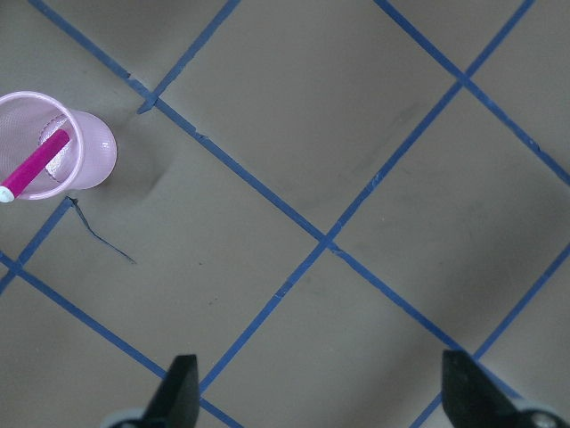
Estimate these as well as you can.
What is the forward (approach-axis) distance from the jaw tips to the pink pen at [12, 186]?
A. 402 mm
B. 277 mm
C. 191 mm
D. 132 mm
C.
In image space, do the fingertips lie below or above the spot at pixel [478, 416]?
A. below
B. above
B.
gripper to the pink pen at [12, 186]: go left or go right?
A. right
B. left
B.
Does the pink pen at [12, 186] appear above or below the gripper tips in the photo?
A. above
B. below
A.
